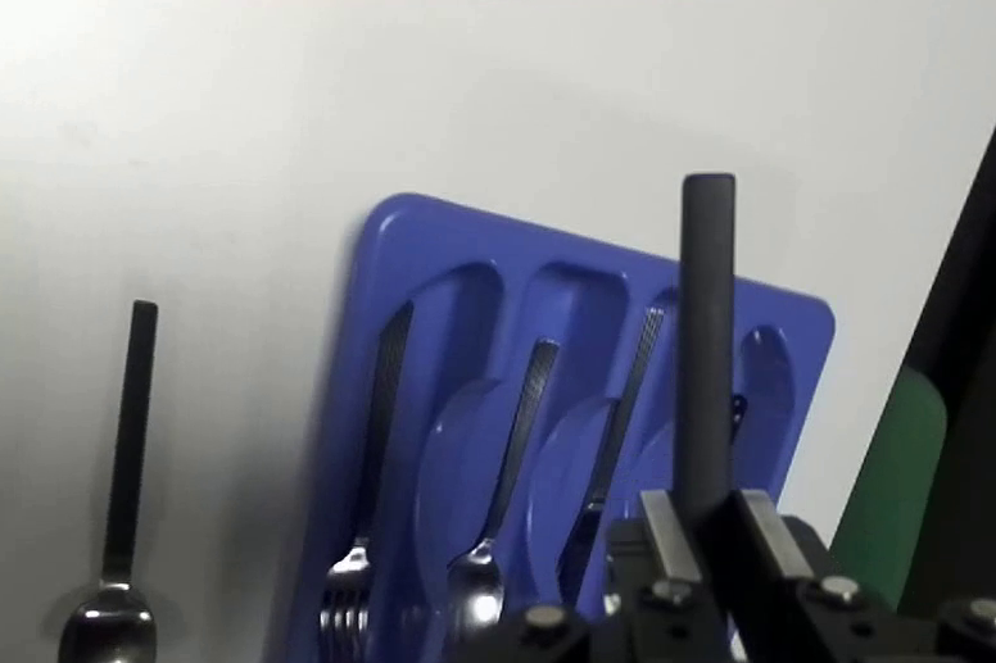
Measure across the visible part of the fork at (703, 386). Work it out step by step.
Physical size: about 6.3 cm
Edges: (703, 522), (705, 173)
Size in the image = sqrt((705 - 703)^2 + (522 - 173)^2) = 349 px
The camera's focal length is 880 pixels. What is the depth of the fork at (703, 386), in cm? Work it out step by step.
Distance from the camera = focal length * physical size / size in the image = 880 * 6.3 / 349 = 15.9 cm
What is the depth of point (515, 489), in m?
0.484
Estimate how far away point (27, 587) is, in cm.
38.1
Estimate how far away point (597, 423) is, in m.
0.493
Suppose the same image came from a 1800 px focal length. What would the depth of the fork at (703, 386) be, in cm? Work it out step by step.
Distance from the camera = focal length * physical size / size in the image = 1800 * 6.3 / 349 = 32.5 cm
